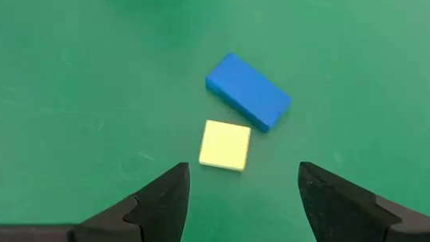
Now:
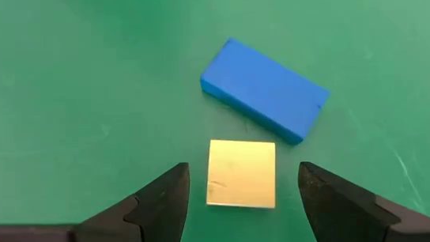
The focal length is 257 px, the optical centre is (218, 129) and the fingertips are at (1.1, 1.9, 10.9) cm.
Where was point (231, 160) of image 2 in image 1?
[219, 136]
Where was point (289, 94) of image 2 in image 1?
[264, 96]
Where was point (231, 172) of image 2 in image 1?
[218, 144]
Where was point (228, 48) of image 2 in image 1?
[229, 60]
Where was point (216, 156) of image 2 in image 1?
[209, 130]
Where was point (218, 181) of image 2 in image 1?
[208, 149]
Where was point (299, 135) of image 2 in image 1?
[268, 125]
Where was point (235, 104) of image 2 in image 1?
[227, 98]
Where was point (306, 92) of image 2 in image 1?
[276, 97]
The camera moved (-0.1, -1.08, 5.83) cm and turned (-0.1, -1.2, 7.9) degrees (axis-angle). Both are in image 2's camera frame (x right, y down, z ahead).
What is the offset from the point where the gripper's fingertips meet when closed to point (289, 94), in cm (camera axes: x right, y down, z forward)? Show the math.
Match in image 1: (264, 96)
Lens distortion: small
With the camera's turn undone = (264, 96) rotated by (0.1, 1.2, -7.9) degrees = (265, 89)
Parallax in x = 265 - 289 = -24 px
Pixels from centre = 265 - 218 = 47 px
Depth = (focal length * move right - pixels from centre * move ahead) / parallax = (257 * (-0.1) - 47 * 5.83) / (-24) = (-25.7 - 274.01) / (-24) = -299.71 / (-24) = 12.5 cm
Right of the camera = (x - centre x) * depth / focal length = (289 - 218) * 12.5 / 257 = 3.5 cm
Down from the camera = (y - centre y) * depth / focal length = (94 - 129) * 12.5 / 257 = -1.7 cm
From the fingertips = (right, down, depth) - fingertips = (3.5, -1.7, 12.5) - (1.1, 1.9, 10.9) = (2.4, -3.6, 1.6) cm
If I closed now, would that point be between the fingertips? no
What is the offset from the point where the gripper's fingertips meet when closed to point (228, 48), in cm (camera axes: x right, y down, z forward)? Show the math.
Match in image 1: (229, 60)
Lens distortion: small
With the camera's turn undone = (229, 60) rotated by (0.1, 1.2, -7.9) degrees = (225, 58)
Parallax in y = 58 - 48 = 10 px
Pixels from centre = 58 - 129 = -71 px
Depth = (focal length * move down - pixels from centre * move ahead) / parallax = (257 * (-1.08) - (-71) * 5.83) / 10 = (-277.56 - (-413.93)) / 10 = 136.37 / 10 = 13.6 cm
Right of the camera = (x - centre x) * depth / focal length = (228 - 218) * 13.6 / 257 = 0.5 cm
Down from the camera = (y - centre y) * depth / focal length = (48 - 129) * 13.6 / 257 = -4.3 cm
From the fingertips = (right, down, depth) - fingertips = (0.5, -4.3, 13.6) - (1.1, 1.9, 10.9) = (-0.6, -6.2, 2.7) cm
If I closed now, would that point be between the fingertips? no
